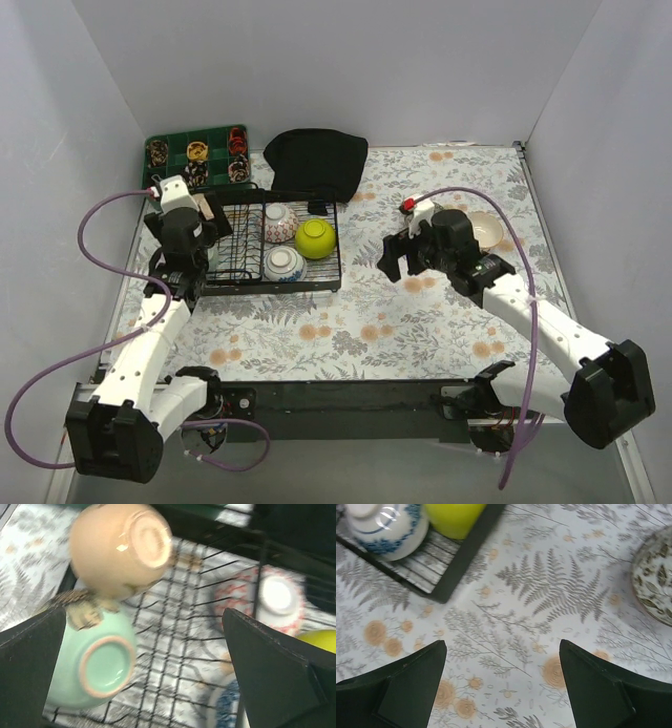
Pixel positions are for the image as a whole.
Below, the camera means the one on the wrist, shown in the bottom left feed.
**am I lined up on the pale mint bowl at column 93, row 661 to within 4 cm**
Nope.

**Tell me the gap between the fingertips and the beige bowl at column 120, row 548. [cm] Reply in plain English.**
11.7 cm.

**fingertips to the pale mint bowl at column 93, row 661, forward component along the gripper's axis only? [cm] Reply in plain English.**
Around 0.8 cm forward.

